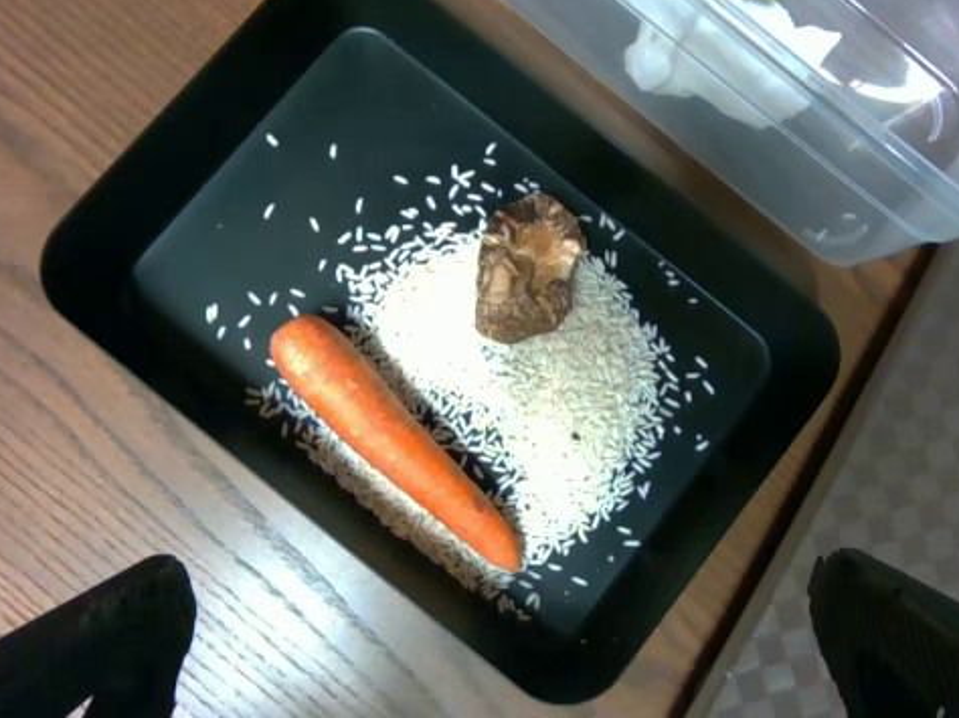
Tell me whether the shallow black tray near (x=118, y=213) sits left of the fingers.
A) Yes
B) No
A) Yes
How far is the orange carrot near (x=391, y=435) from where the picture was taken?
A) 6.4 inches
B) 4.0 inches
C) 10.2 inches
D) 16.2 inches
C) 10.2 inches
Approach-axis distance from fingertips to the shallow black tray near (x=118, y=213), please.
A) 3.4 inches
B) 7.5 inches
B) 7.5 inches
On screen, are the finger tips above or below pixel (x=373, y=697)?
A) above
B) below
A) above
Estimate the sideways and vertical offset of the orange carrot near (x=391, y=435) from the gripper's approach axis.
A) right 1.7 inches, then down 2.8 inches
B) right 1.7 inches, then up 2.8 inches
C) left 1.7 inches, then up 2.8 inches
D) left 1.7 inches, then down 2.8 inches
D) left 1.7 inches, then down 2.8 inches
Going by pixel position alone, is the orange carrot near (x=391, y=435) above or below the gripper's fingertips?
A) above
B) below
A) above
